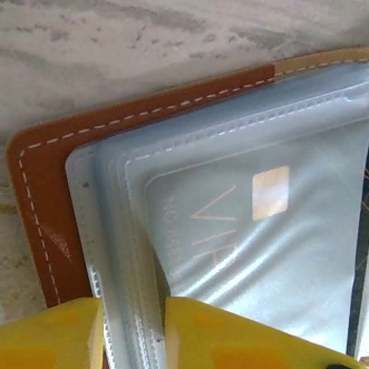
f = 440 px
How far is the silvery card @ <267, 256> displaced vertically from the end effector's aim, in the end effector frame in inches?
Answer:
Shift 0.3 inches up to line up.
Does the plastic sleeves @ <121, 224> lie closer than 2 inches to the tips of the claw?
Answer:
Yes.
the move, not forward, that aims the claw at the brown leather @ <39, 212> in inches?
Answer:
I'd say 0.7 inches left and 1.1 inches up.
